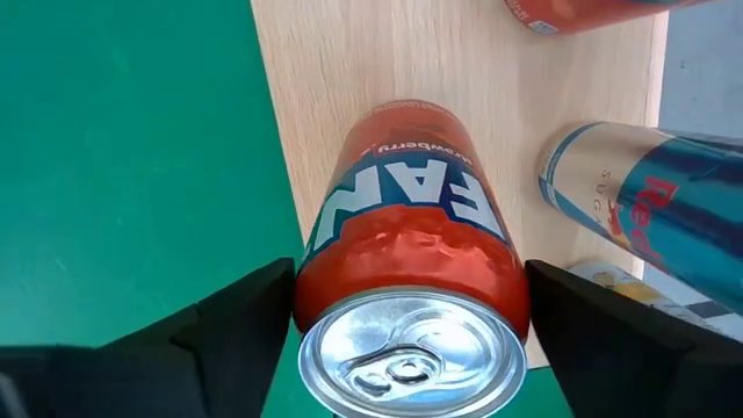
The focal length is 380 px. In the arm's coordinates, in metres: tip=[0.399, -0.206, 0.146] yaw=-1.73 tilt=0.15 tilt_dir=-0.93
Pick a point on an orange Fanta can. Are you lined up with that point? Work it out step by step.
Orange Fanta can: pixel (408, 260)
Going straight down, the gripper lands at: (411, 275)
Error right in the picture ≈ -0.007 m
Error up in the picture ≈ 0.016 m
Picture right, in the arm's axes = (cos(yaw), sin(yaw)) = (cos(-1.73), sin(-1.73)) = (-0.159, -0.987)
Picture up, in the arm's axes = (-sin(yaw), cos(yaw)) = (0.987, -0.159)
Move = error right × picture right + error up × picture up = -0.007 × (-0.159, -0.987) + 0.016 × (0.987, -0.159) = (0.017, 0.004) m
Target = tip + move = (0.399, -0.206) + (0.017, 0.004) = (0.416, -0.202) m
Distance to move = √(0.017² + 0.004²) = 0.017 m
Lined up (within 0.02 m)? 0.017 < 0.02, so yes
